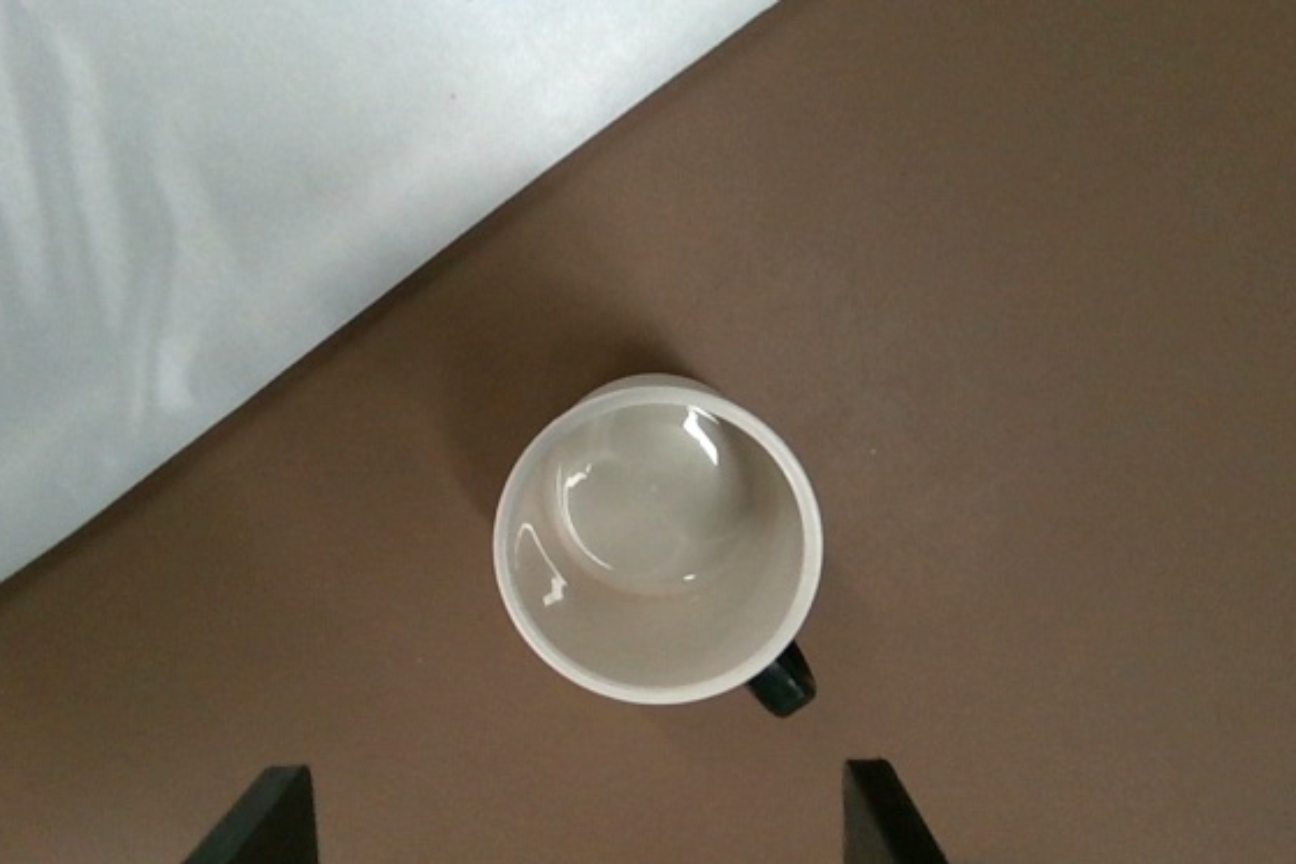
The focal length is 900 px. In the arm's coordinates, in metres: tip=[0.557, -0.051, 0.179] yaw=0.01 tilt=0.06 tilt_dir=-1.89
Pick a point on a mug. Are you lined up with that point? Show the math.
Mug: pixel (657, 538)
Going straight down, the gripper lands at: (615, 528)
Gap right in the image: about 0.015 m
Gap up in the image: about -0.005 m
Image right, in the arm's axes = (cos(yaw), sin(yaw)) = (cos(0.01), sin(0.01)) = (1.000, 0.010)
Image up, in the arm's axes = (-sin(yaw), cos(yaw)) = (-0.010, 1.000)
Move = gap right * image right + gap up * image up = 0.015 * (1.000, 0.010) + (-0.005) * (-0.010, 1.000) = (0.015, -0.005) m
New position = tip + move = (0.557, -0.051) + (0.015, -0.005) = (0.572, -0.056) m
Length of the move = sqrt(0.015^2 + (-0.005)^2) = 0.016 m
Lined up (within 0.02 m)? 0.016 < 0.02, so yes
